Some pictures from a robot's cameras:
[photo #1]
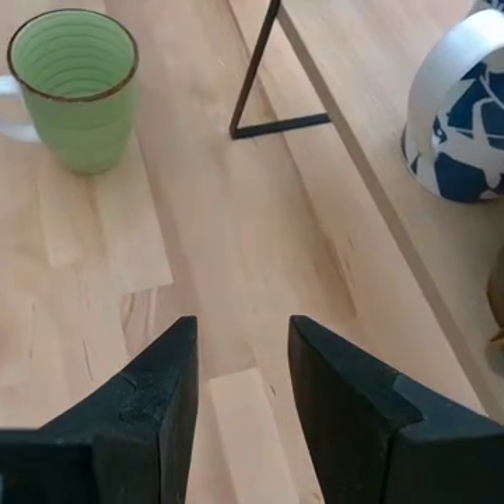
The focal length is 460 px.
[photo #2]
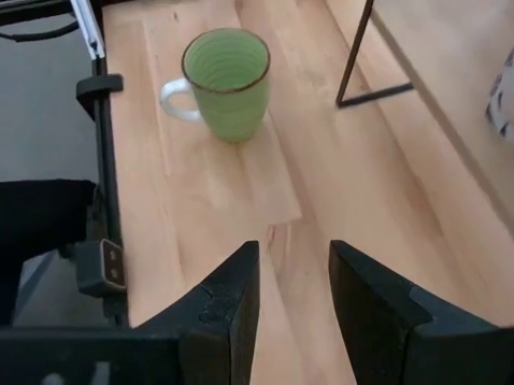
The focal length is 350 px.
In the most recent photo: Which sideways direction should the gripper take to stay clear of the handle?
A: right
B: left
A
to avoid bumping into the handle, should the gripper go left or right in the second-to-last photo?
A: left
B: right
A
